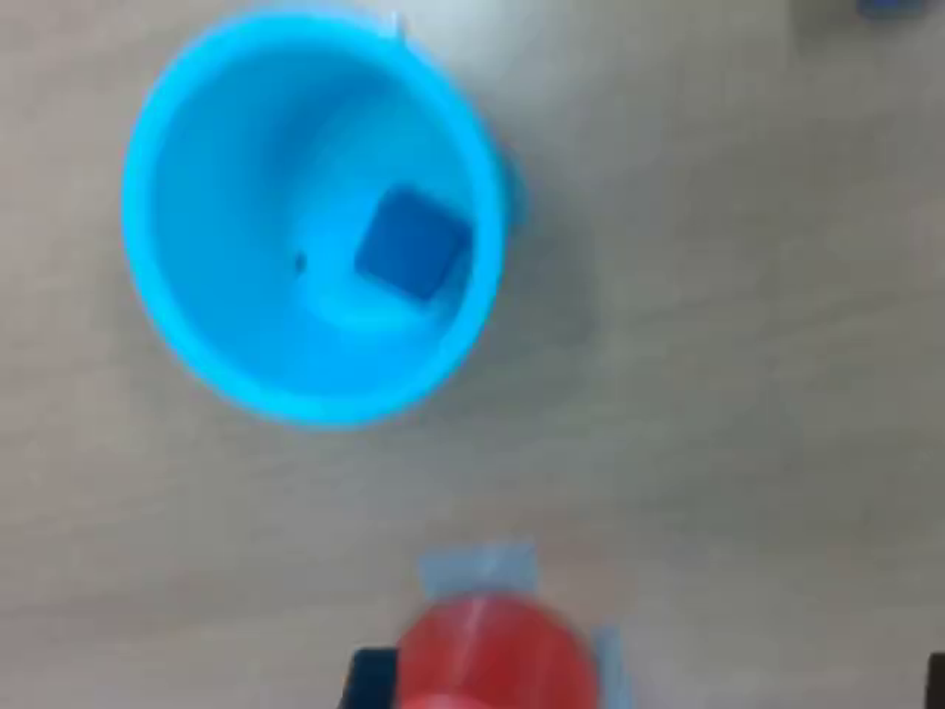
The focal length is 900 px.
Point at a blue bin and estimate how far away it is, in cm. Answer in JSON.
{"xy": [316, 210], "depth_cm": 29.7}
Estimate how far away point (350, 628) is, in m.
0.346
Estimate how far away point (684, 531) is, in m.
0.312
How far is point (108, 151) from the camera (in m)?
0.310
